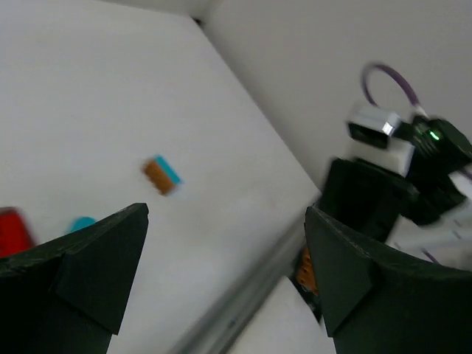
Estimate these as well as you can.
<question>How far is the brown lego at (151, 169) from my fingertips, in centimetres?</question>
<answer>38.6 centimetres.</answer>
